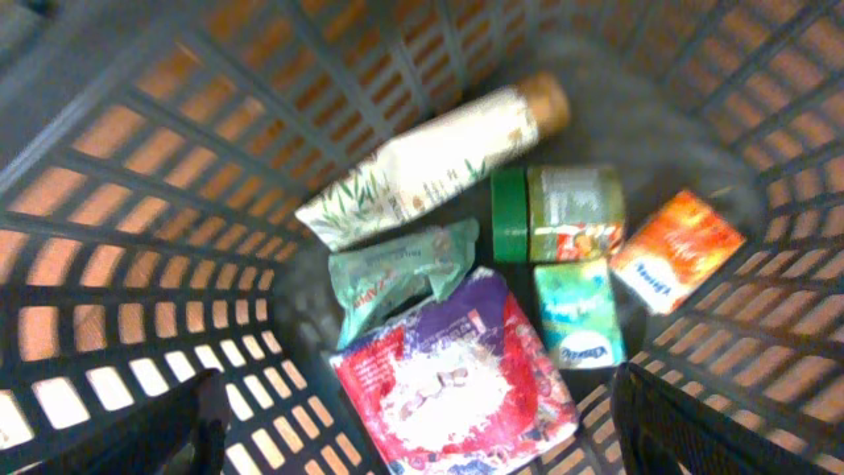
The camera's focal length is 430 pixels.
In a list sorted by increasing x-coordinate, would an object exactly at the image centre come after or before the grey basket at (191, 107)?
After.
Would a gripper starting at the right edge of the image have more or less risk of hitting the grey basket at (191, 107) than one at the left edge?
Less.
